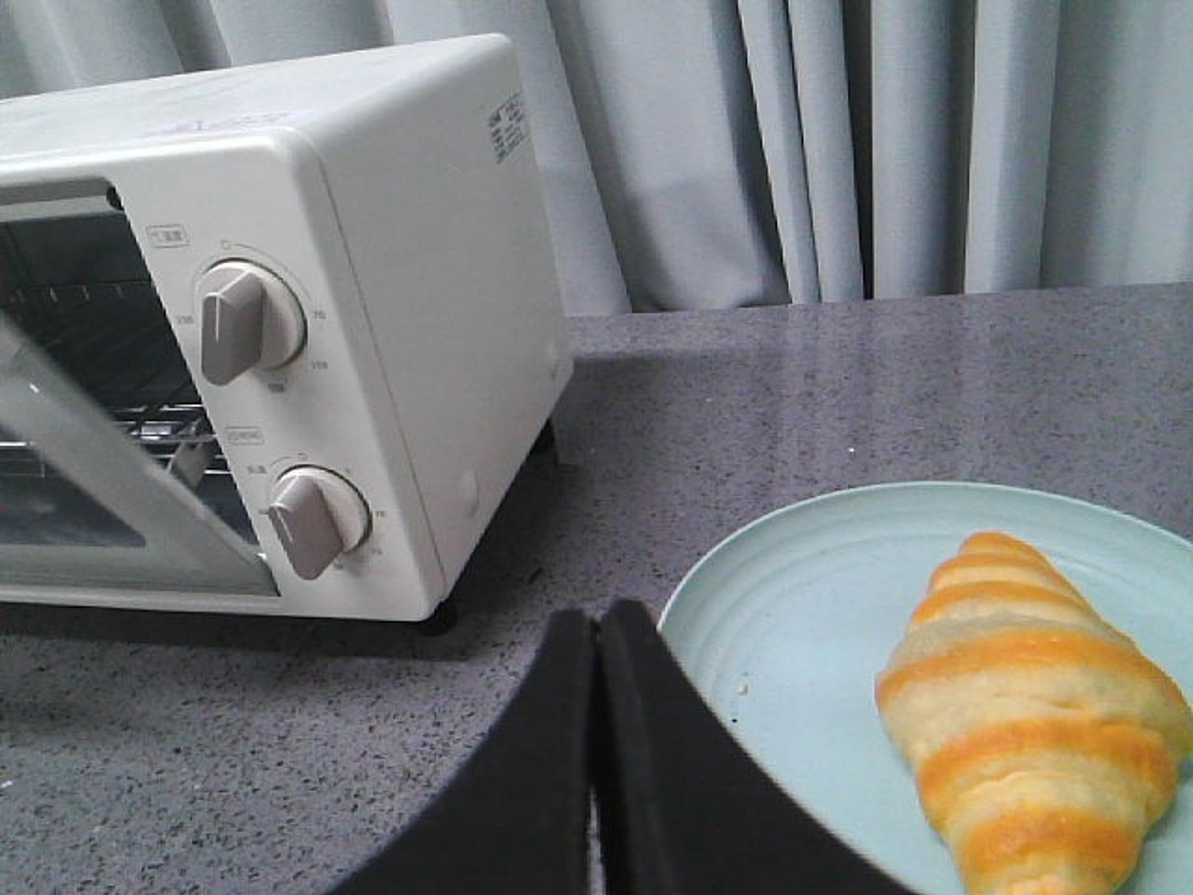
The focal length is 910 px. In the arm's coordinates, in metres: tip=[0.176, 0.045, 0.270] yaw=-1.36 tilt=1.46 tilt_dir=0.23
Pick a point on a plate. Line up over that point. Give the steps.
Plate: pixel (785, 623)
Spot straight below the gripper: below the image
Error right in the image ≈ 0.045 m
Error up in the image ≈ 0.185 m
Image right, in the arm's axes = (cos(yaw), sin(yaw)) = (cos(-1.36), sin(-1.36)) = (0.209, -0.978)
Image up, in the arm's axes = (-sin(yaw), cos(yaw)) = (0.978, 0.209)
Move = error right × image right + error up × image up = 0.045 × (0.209, -0.978) + 0.185 × (0.978, 0.209) = (0.190, -0.005) m
New position = tip + move = (0.176, 0.045) + (0.190, -0.005) = (0.366, 0.040) m
Length of the move = √(0.190² + (-0.005)²) = 0.190 m
Lined up already (within 0.02 m)? 0.190 ≥ 0.02, so no
